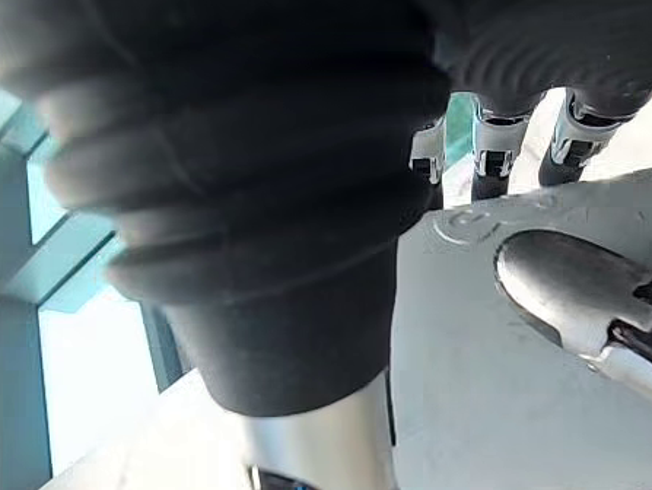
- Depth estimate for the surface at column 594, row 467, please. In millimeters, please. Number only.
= 77
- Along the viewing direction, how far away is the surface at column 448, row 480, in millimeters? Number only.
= 85
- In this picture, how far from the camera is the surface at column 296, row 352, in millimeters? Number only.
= 60
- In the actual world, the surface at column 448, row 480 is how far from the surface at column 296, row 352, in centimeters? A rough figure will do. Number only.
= 5
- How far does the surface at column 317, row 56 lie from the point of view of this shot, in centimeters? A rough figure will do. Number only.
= 5
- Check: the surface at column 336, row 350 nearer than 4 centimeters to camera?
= No
